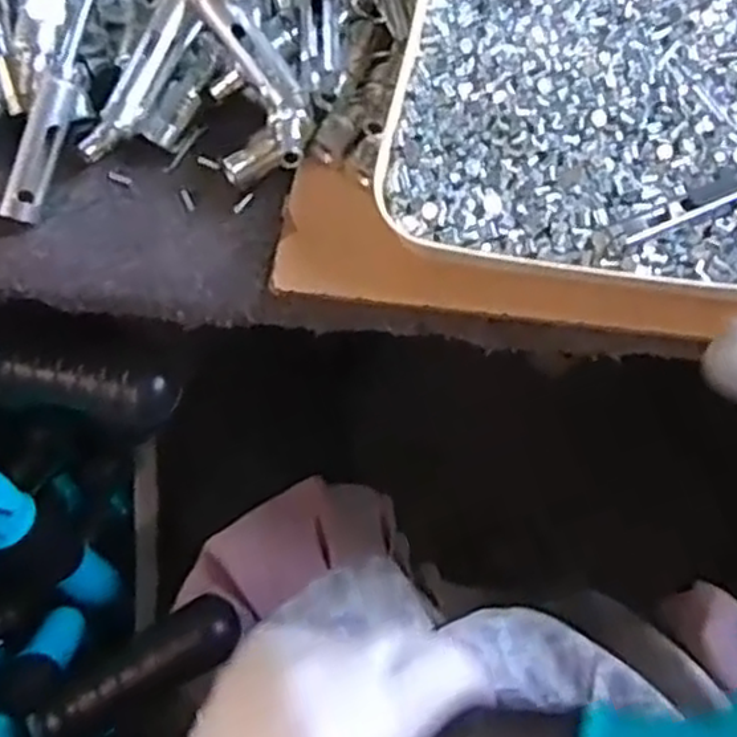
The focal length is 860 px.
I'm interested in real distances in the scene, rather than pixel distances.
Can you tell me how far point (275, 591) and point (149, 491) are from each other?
0.519ft

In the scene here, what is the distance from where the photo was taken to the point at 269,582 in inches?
21.14

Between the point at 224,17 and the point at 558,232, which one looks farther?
the point at 224,17

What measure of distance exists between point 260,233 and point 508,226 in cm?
12.7

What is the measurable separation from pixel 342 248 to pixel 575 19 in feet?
0.53

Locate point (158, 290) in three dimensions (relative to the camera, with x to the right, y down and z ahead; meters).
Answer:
(-0.098, -0.040, 0.420)

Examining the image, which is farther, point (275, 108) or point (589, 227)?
point (275, 108)

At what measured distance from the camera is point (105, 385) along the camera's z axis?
464mm

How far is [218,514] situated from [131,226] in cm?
32.2

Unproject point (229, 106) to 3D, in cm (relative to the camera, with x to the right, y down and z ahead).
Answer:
(-7.0, -13.6, 43.4)

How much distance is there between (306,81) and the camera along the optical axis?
15.18 inches

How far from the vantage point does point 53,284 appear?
42.0 centimetres

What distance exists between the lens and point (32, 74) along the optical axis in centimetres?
41.7

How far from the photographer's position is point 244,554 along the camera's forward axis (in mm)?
539

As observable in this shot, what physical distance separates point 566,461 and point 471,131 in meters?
0.85

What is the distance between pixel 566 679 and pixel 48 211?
0.40 metres

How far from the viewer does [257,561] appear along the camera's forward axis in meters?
0.54

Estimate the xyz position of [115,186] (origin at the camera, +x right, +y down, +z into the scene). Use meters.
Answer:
(-0.124, -0.094, 0.432)

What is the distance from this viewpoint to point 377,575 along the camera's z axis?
55.9 centimetres

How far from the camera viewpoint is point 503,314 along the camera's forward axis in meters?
0.39
